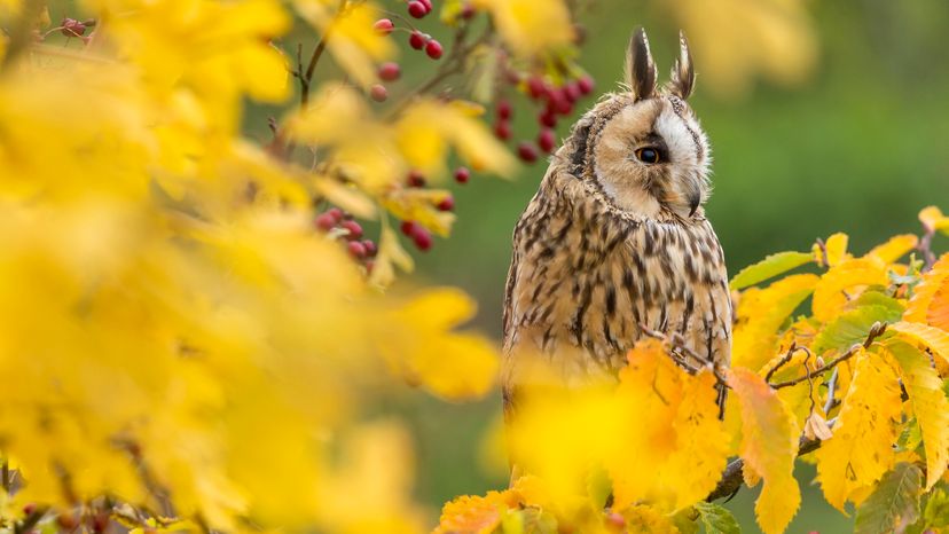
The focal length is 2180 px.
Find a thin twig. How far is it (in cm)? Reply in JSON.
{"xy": [841, 359], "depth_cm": 113.8}
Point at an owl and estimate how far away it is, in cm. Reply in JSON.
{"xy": [619, 238], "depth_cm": 159.3}
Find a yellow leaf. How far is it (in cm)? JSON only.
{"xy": [666, 433], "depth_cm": 107.5}
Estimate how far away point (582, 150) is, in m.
1.636
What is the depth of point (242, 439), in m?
0.822
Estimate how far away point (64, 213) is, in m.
0.783
